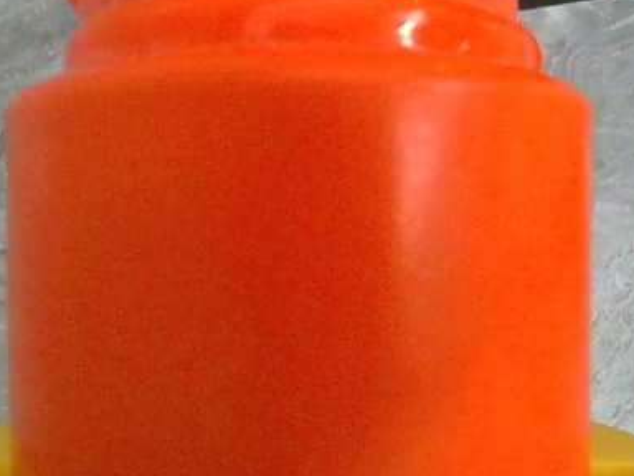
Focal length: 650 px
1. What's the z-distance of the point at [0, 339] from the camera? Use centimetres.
about 25.9 cm
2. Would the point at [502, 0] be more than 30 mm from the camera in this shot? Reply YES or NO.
YES
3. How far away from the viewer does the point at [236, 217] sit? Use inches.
about 1.8 in
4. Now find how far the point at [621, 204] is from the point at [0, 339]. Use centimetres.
about 28.7 cm
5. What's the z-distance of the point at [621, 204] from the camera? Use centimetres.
about 31.7 cm
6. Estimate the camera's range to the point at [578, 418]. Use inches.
about 2.3 in
